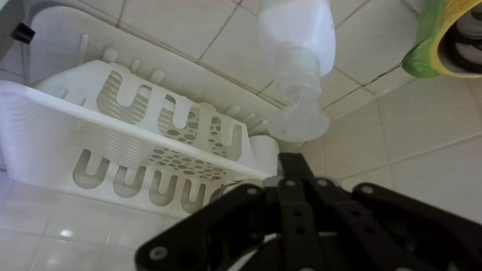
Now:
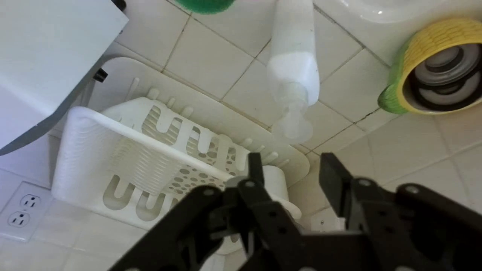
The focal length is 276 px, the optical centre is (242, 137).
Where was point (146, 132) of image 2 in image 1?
[104, 107]
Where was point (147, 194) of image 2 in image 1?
[124, 168]
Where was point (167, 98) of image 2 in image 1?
[129, 60]
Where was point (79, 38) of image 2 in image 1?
out of view
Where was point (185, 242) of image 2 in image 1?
on the gripper
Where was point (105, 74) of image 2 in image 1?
[32, 33]
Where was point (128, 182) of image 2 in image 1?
[102, 157]
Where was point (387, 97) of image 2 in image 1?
[417, 57]
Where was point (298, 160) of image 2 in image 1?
hidden
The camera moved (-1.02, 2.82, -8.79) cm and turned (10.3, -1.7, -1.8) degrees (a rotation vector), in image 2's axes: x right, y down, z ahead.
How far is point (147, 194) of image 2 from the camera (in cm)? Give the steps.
Match in image 1: (124, 168)
Lens distortion: small
Without the rotation = (124, 168) rotated by (-10.3, 1.7, 1.8) degrees = (128, 215)
Shift in y = 215 - 194 = 21 px
Pixels from centre = 215 - 137 = 78 px
Depth = (focal length × move down - pixels from centre × move ahead) / shift = (276 × 2.82 - 78 × (-8.79)) / 21 = (778.32 - (-685.62)) / 21 = 1463.94 / 21 = 69.7 cm
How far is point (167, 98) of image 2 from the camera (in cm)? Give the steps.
Match in image 1: (129, 60)
Lens distortion: small
Without the rotation = (129, 60) rotated by (-10.3, 1.7, 1.8) degrees = (144, 109)
Shift in x = 144 - 167 = -23 px
Pixels from centre = 144 - 242 = -98 px
Depth = (focal length × move right - pixels from centre × move ahead) / shift = (276 × (-1.02) - (-98) × (-8.79)) / (-23) = (-281.52 - 861.42) / (-23) = -1142.94 / (-23) = 49.7 cm
